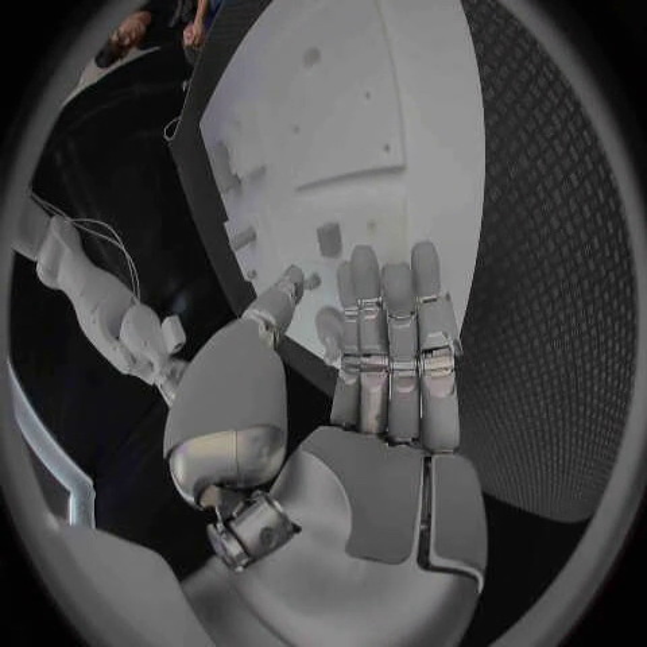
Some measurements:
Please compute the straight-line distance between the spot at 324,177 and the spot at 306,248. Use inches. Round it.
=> 3 inches.
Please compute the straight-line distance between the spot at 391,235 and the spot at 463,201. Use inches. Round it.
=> 2 inches.
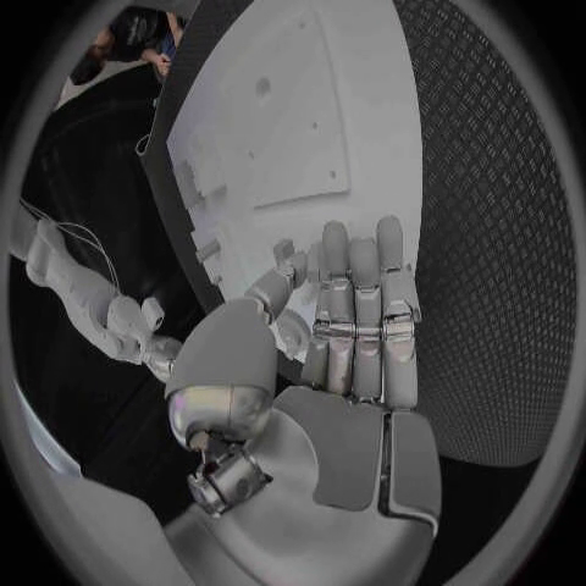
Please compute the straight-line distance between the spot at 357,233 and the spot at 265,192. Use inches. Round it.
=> 3 inches.
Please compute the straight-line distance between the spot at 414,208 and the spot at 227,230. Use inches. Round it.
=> 9 inches.
